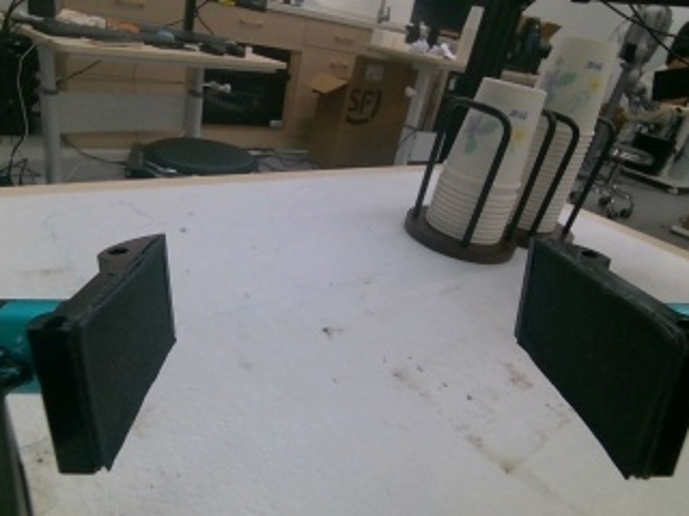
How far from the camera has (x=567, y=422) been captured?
0.261 metres

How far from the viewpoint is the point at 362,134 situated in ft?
9.271

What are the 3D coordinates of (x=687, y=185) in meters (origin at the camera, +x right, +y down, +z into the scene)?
(2.855, -0.603, 4.140)

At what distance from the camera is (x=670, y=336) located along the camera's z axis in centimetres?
6.9

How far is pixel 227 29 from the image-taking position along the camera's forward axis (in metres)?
2.555

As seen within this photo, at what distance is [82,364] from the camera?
63 mm

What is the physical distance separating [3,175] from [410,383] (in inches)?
82.38

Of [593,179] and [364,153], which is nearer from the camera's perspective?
[593,179]

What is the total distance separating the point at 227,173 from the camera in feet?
3.902

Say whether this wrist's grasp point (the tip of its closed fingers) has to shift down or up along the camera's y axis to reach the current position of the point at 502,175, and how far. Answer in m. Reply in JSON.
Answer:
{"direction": "up", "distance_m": 0.078}

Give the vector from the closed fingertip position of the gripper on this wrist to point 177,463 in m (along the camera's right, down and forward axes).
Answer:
(-0.067, 0.076, 0.069)

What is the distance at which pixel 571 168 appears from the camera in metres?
0.476

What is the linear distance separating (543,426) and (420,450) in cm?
7.7

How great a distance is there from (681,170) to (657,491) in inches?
190.49

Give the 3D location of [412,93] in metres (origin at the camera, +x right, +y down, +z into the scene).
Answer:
(0.366, -0.904, 2.602)

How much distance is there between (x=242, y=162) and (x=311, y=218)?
88.2cm

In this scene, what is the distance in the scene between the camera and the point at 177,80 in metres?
2.168

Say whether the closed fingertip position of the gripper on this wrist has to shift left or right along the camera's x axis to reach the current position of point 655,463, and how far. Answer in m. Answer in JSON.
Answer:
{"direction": "right", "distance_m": 0.047}

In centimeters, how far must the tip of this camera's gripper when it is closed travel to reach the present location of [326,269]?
24.4

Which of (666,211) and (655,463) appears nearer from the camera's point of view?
(655,463)

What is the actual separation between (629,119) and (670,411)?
4957 mm

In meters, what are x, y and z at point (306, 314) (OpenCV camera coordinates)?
(-0.025, 0.036, 0.298)

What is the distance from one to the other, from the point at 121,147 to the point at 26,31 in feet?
3.594

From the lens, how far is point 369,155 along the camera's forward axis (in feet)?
9.560

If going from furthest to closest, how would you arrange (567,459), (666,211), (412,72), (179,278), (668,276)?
(666,211)
(412,72)
(668,276)
(179,278)
(567,459)

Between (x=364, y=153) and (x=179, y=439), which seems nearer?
(x=179, y=439)

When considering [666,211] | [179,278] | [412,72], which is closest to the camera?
[179,278]
